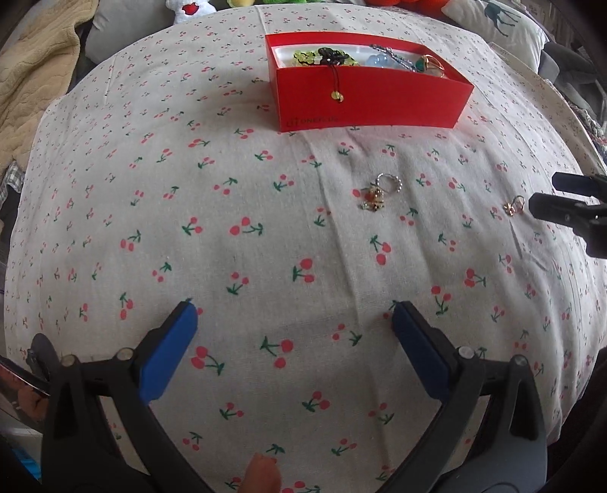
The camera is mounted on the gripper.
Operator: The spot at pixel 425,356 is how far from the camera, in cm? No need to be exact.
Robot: approx. 7 centimetres
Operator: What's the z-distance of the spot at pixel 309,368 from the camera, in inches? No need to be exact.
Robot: approx. 4 inches
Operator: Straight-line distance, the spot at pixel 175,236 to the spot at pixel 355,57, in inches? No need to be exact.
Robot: approx. 8 inches
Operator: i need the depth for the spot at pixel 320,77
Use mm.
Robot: approx. 128 millimetres
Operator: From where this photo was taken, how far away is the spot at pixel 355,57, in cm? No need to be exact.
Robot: approx. 16 centimetres
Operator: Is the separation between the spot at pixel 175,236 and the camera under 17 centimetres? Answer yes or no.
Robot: yes
